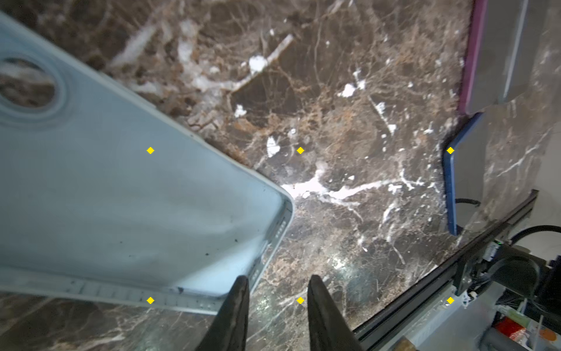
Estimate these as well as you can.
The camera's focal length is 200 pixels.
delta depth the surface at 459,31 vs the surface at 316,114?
2.0 inches.
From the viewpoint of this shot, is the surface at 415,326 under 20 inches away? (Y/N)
Y.
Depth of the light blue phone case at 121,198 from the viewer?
3.2 inches.
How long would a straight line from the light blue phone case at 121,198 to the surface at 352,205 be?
5.7 inches.
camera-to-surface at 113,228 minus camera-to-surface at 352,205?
-2.8 inches.
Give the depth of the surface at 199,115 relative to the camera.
3.5 inches.
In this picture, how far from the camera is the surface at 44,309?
3.1 inches.
